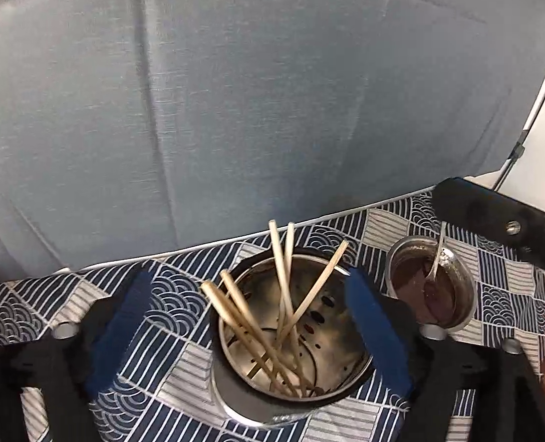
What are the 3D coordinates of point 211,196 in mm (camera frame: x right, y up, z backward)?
(-63, 25, -314)

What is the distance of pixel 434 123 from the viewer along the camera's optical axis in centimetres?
37.2

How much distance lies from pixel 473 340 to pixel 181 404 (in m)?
0.375

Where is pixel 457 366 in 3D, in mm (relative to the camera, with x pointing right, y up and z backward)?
(55, -44, -71)

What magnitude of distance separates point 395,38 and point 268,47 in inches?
5.26

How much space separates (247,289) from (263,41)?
0.587 ft

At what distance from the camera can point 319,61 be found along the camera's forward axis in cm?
23.4

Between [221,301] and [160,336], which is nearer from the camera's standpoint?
[221,301]

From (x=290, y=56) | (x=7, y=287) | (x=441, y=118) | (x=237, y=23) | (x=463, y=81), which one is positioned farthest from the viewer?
(x=441, y=118)

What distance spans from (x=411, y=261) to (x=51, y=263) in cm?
46.0

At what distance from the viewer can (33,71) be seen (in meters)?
0.144

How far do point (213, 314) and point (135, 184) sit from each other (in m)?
0.156

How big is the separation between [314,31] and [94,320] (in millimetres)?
240

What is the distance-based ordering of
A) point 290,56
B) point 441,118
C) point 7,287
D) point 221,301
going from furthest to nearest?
1. point 441,118
2. point 7,287
3. point 290,56
4. point 221,301

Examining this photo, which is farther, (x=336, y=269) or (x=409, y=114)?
(x=409, y=114)

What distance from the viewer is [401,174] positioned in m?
0.439

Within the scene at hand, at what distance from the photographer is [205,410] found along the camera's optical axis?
257mm

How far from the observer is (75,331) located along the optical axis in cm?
7.9

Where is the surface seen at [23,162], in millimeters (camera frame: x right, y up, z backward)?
(-206, 43, -190)

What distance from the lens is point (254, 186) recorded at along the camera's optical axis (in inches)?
12.87

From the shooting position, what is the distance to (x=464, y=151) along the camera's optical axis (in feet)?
1.566

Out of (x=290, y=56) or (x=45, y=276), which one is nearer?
(x=290, y=56)

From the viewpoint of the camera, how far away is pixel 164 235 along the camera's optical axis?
0.334 m
